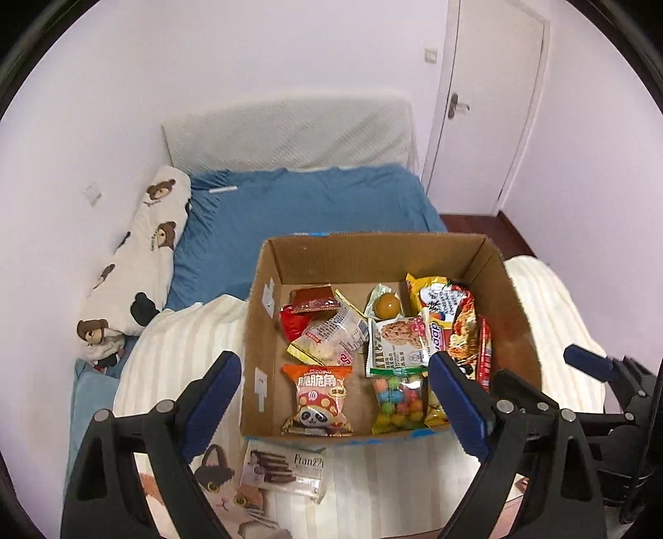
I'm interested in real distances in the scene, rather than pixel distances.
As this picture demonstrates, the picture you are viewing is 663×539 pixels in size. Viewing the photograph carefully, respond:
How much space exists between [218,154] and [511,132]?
1.941 m

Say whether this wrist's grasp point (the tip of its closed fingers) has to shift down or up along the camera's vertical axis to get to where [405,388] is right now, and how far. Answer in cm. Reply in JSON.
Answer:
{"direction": "down", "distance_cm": 9.8}

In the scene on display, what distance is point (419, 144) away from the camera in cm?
138.0

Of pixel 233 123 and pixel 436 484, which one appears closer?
pixel 436 484

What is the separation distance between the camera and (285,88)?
1.072 metres

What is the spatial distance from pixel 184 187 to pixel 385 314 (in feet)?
3.922

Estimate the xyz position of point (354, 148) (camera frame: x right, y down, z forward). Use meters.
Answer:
(0.127, -0.733, 1.325)

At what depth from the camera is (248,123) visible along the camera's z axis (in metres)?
1.151

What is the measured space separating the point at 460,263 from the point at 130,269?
102.8 cm

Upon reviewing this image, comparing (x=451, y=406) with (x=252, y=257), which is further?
(x=252, y=257)

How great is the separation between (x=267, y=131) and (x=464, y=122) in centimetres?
120.1

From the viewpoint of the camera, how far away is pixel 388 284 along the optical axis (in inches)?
15.72

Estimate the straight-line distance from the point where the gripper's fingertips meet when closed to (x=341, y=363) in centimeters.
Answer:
19.0

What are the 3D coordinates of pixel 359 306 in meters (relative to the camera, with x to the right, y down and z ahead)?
(0.041, 0.044, 0.379)

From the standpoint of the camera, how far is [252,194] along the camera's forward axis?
1.198 m

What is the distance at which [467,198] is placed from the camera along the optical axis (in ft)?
5.625

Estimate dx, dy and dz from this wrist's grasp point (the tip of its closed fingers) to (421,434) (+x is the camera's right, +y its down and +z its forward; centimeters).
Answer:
(8.1, 10.8, 5.8)

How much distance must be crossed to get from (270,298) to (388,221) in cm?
83.2

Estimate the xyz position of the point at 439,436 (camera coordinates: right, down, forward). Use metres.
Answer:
(0.142, 0.210, 0.267)

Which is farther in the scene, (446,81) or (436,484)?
(446,81)

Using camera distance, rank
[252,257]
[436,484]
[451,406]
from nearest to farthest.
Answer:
[451,406], [436,484], [252,257]

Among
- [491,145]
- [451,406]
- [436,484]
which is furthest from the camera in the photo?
[491,145]

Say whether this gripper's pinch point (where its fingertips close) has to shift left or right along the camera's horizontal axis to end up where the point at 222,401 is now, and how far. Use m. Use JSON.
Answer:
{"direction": "left", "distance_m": 0.044}

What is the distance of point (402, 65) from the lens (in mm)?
993

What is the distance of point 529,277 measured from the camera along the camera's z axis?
41.3 cm

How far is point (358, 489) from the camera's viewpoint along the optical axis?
0.759 feet

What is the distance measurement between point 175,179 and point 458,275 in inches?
50.46
